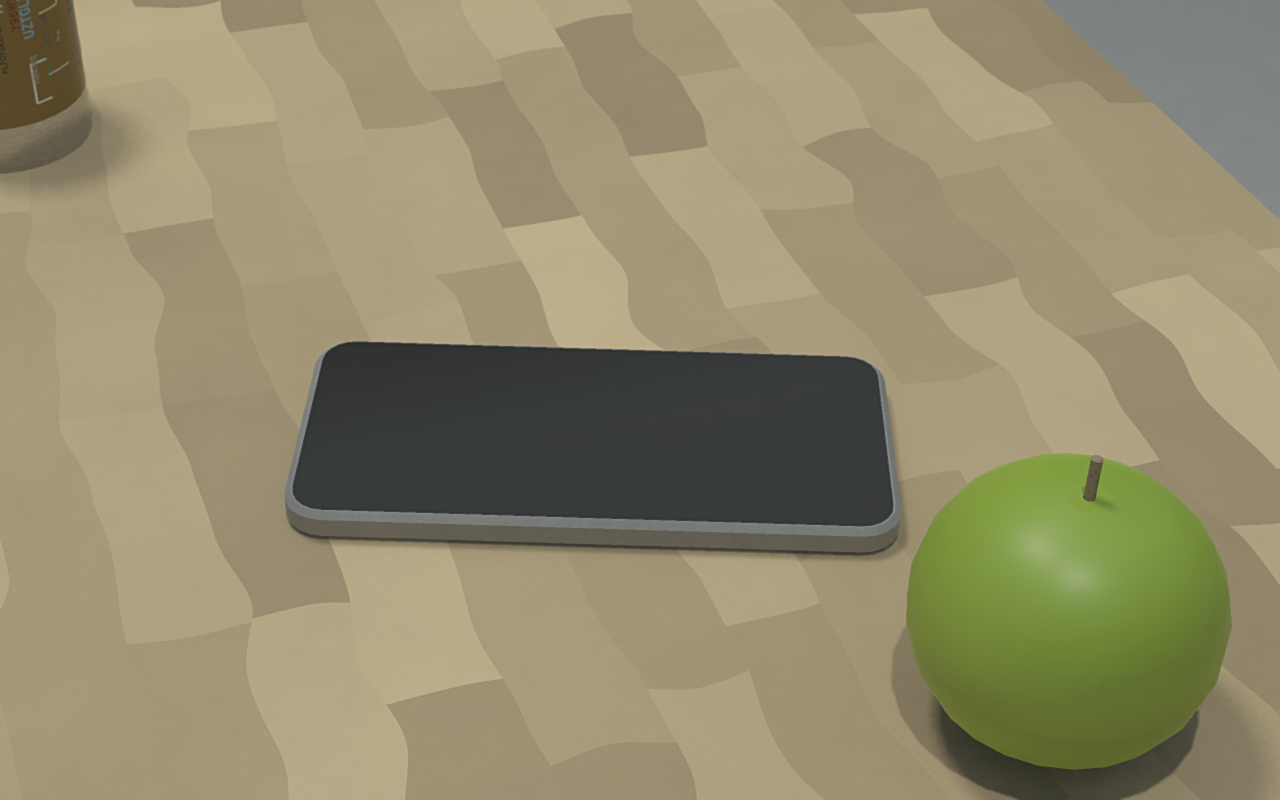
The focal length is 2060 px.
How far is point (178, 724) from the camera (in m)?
0.448
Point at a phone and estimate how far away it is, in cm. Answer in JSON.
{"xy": [596, 448], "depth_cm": 51.4}
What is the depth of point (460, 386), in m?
0.533
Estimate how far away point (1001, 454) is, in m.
0.529
